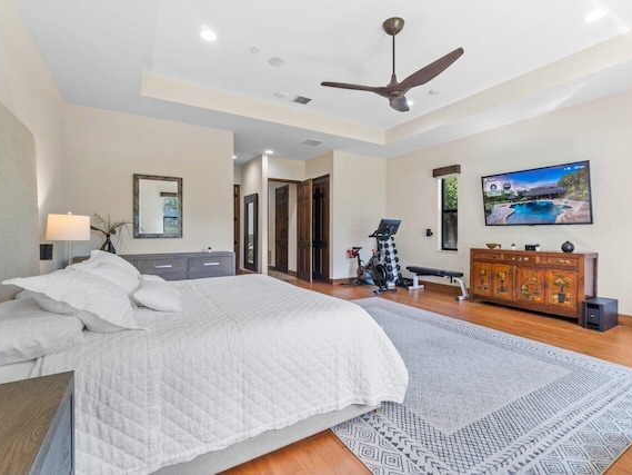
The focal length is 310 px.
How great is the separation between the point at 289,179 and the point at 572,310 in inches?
229

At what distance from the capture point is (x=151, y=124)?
15.1ft

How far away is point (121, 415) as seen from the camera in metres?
1.29

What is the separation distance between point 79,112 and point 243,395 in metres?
4.53

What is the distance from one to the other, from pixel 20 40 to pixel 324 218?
5212 millimetres

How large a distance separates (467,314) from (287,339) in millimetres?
3503

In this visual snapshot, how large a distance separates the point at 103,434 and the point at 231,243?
4.07m

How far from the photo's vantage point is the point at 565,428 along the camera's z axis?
5.93 feet

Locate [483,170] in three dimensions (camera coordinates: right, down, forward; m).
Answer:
(2.88, -1.14, 5.26)

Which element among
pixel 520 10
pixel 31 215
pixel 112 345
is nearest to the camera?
pixel 112 345

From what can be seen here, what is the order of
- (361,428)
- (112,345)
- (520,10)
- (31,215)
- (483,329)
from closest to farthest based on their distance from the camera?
(112,345), (361,428), (31,215), (520,10), (483,329)

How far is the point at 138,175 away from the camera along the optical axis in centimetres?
453

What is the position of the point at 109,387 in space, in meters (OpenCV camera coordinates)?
(-0.83, 0.60, 1.28)

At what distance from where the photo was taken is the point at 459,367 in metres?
2.60

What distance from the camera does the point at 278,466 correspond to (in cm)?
159

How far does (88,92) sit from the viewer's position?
3805mm

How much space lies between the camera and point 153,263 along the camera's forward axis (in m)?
4.25

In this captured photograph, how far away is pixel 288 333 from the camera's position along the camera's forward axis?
5.49 feet

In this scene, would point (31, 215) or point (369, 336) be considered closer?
point (369, 336)

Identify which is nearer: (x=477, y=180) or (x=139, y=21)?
(x=139, y=21)

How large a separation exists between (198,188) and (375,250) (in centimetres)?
353

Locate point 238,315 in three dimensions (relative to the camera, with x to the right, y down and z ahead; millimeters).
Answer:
(-448, 451, 1820)

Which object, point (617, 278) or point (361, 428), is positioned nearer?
point (361, 428)
